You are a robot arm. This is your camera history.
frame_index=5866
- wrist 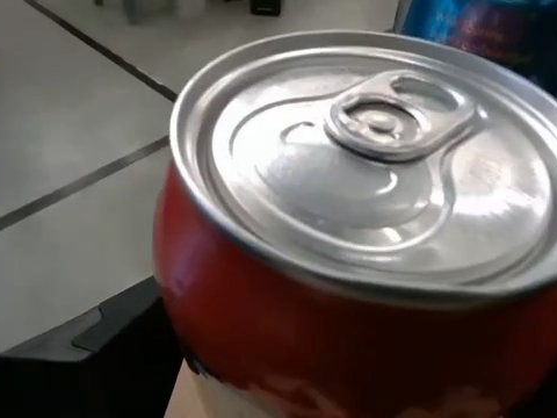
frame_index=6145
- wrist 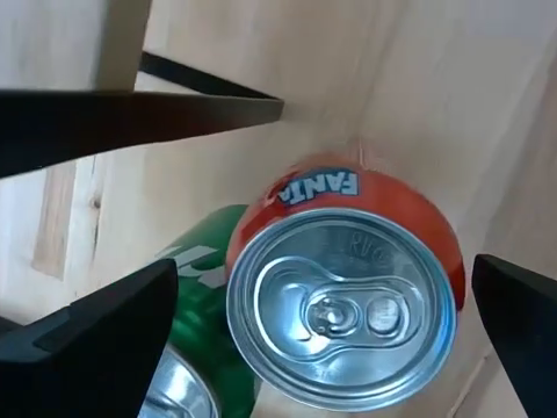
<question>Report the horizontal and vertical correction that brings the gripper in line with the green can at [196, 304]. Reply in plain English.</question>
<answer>Shift it 36mm to the left and 6mm down.</answer>
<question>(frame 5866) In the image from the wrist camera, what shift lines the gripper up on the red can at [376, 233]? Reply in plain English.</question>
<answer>Shift it 7mm to the right and 27mm up.</answer>
